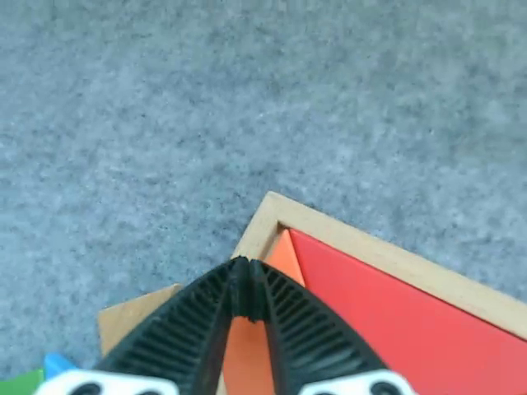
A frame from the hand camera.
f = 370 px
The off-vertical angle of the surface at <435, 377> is 90°.
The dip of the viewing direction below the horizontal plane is 66°.
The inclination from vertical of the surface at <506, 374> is 88°.
